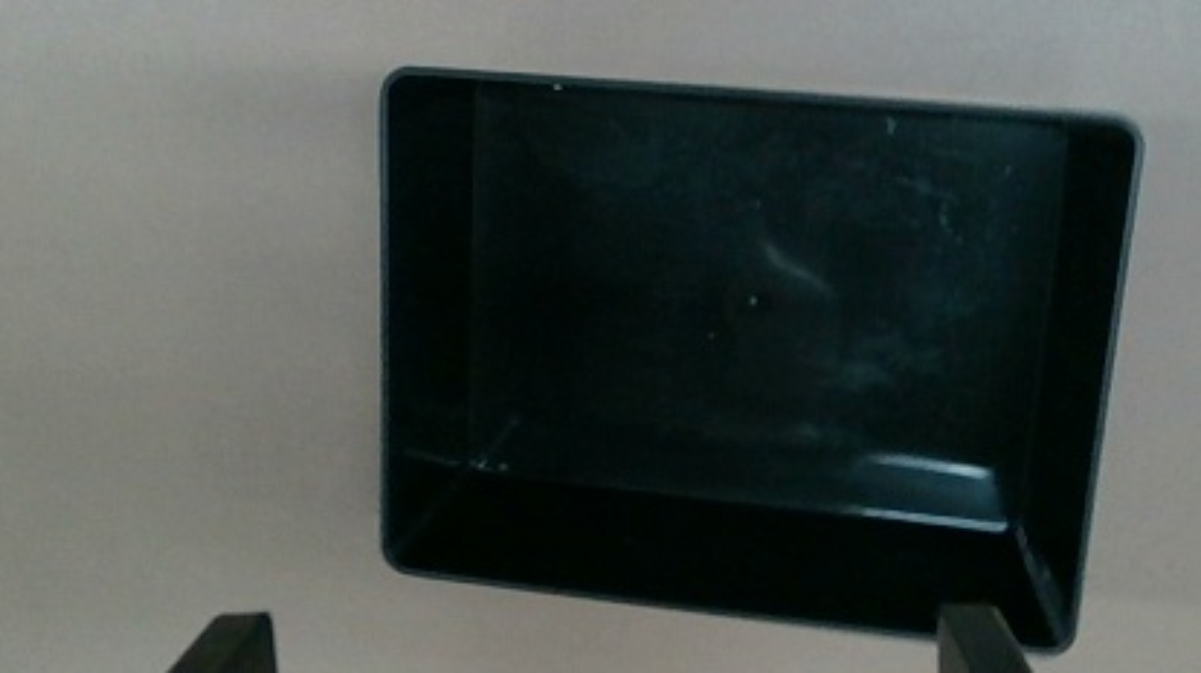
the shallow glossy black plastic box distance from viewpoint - 59.7 centimeters.
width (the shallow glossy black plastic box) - 33.0 centimeters.
